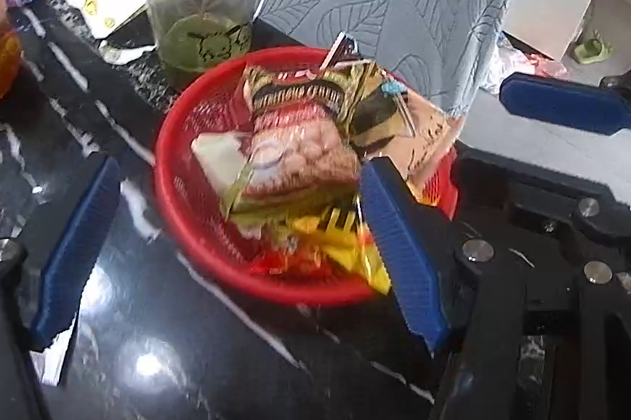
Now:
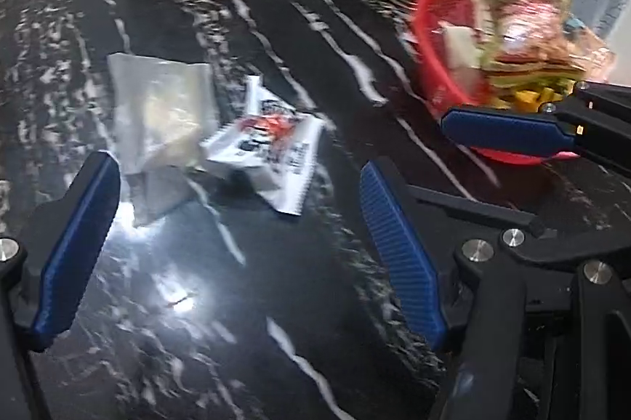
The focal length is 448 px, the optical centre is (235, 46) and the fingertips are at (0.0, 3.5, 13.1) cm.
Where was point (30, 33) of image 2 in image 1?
out of view
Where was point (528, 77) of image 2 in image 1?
[299, 204]
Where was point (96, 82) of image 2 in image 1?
out of view
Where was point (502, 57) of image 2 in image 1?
[252, 192]
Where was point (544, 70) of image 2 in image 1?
[319, 193]
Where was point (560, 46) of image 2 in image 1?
[331, 164]
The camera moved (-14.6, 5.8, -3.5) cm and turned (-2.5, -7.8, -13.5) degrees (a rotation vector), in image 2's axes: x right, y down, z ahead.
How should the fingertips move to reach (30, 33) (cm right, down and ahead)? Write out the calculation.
Match in image 1: out of view, so can't triangulate
Depth ≈ 33.0 cm
Right of the camera ≈ -16.3 cm
Down from the camera ≈ -1.0 cm
Offset = (right, down, depth) - fingertips = (-16.3, -1.0, 33.0) - (0.0, 3.5, 13.1) = (-16.3, -4.5, 19.9) cm
If I closed now, would that point be between the fingertips? no
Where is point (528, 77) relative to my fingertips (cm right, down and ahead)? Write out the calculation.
Match in image 1: (299, 204)
Lens distortion: too large to triangulate
Depth ≈ 24.3 cm
Right of the camera ≈ 18.8 cm
Down from the camera ≈ 2.0 cm
Offset = (right, down, depth) - fingertips = (18.8, 2.0, 24.3) - (0.0, 3.5, 13.1) = (18.8, -1.5, 11.2) cm
If I closed now, would that point be between the fingertips? no
